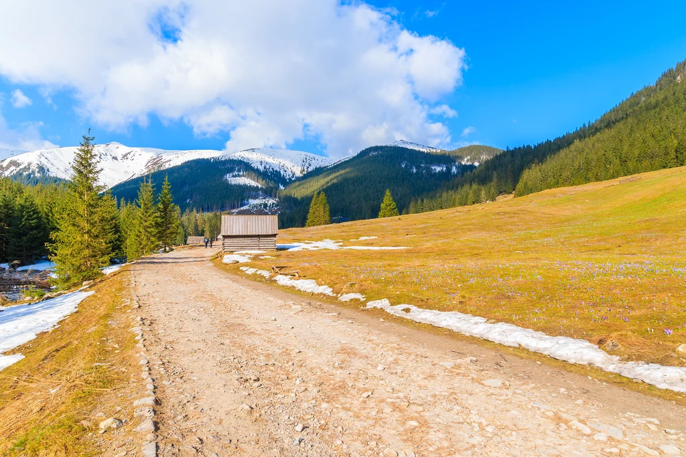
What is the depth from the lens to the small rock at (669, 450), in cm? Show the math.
Edge pixels: (659, 449), (680, 450)
Physical size across the view ≈ 30.9 cm
Apparent size = √((680 − 659)² + (450 − 449)²) = 21 px
Focal length ≈ 310 px
Depth = focal length × physical size / apparent size = 310 × 30.9 / 21 = 456.1 cm
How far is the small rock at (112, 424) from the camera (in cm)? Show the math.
Edge pixels: (99, 425), (121, 421)
Physical size across the view ≈ 38.4 cm
Apparent size = √((121 − 99)² + (425 − 421)²) = 22 px
Depth = focal length × physical size / apparent size = 310 × 38.4 / 22 = 541.1 cm
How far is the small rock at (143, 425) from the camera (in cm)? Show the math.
Edge pixels: (133, 429), (156, 429)
Physical size across the view ≈ 36.1 cm
Apparent size = 156 − 133 = 23 px
Depth = focal length × physical size / apparent size = 310 × 36.1 / 23 = 486.6 cm
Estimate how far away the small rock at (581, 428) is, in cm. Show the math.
Edge pixels: (569, 422), (591, 433)
Physical size across the view ≈ 40.7 cm
Apparent size = √((591 − 569)² + (433 − 422)²) = 25 px
Depth = focal length × physical size / apparent size = 310 × 40.7 / 25 = 504.7 cm
